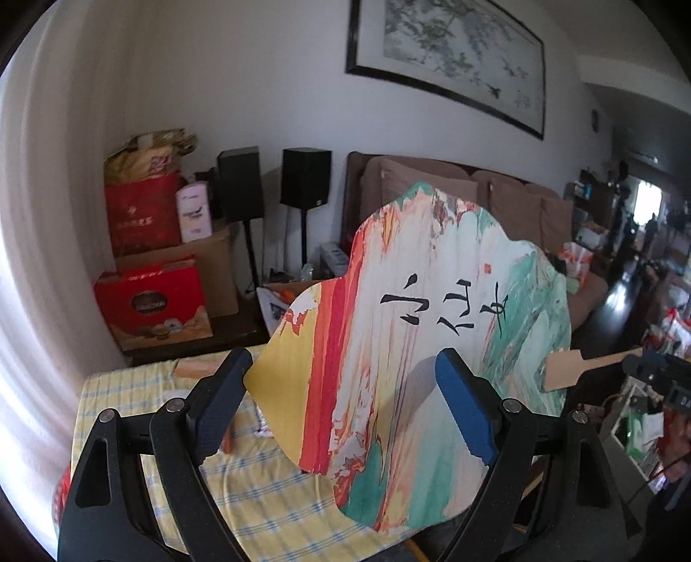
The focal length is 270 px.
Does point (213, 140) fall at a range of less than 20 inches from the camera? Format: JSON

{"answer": false}

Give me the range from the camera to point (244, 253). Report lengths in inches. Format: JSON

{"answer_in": 41.2}

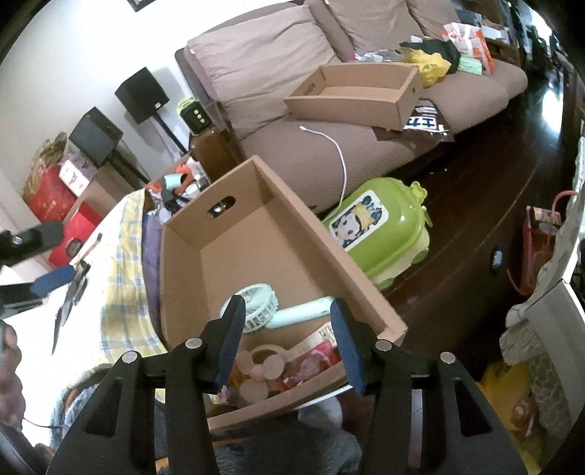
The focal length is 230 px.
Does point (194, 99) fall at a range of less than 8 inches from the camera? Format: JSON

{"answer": false}

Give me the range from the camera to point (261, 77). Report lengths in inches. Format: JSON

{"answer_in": 25.7}

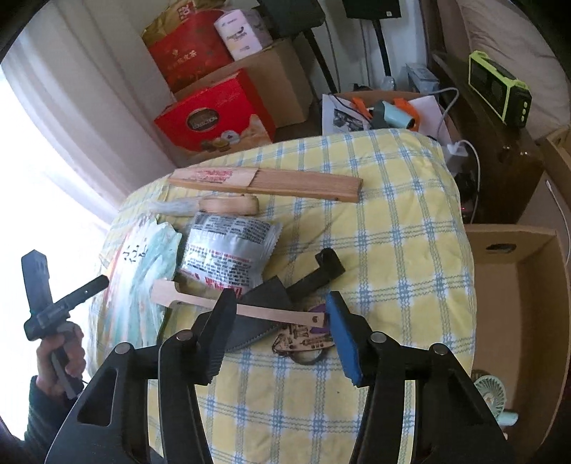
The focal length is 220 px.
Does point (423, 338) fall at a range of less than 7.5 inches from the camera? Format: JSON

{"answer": true}

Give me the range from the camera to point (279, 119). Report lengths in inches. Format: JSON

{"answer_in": 24.4}

